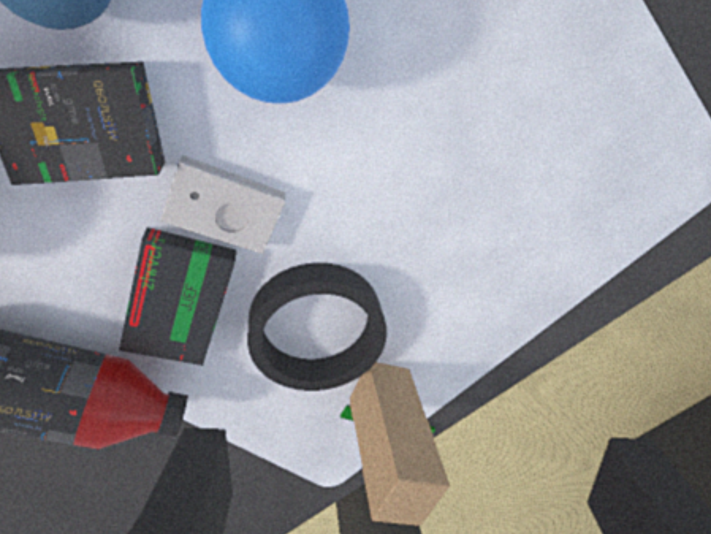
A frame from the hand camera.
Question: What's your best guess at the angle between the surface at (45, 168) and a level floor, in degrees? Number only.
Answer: 0

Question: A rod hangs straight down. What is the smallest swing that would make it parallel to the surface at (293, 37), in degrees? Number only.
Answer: 80

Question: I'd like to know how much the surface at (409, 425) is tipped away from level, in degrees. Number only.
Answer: 90

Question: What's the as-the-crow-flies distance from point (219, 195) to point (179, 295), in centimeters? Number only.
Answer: 7

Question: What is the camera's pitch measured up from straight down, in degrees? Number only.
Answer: 33

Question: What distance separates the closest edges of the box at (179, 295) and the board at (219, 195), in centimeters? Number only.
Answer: 1

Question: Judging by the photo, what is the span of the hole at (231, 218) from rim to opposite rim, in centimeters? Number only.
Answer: 2

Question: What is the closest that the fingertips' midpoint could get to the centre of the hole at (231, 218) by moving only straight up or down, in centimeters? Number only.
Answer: 6

